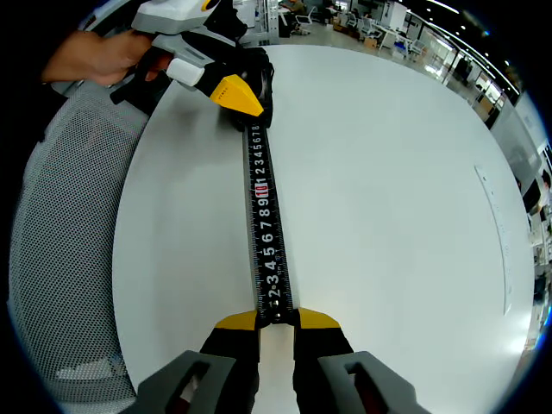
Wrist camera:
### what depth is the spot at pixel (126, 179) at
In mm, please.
Approximately 169 millimetres.

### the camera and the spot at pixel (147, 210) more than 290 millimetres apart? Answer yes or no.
No.

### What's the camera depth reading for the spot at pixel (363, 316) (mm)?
Approximately 119 millimetres.

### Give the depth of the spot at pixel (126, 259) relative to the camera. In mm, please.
Approximately 137 millimetres.

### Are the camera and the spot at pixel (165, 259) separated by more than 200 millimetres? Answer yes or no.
No.

